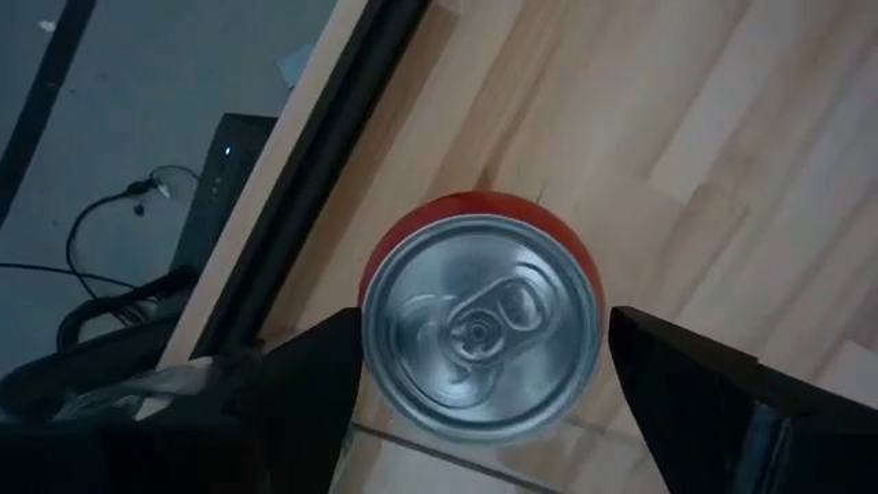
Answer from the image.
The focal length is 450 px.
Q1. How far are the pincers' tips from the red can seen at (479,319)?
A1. about 0.4 inches

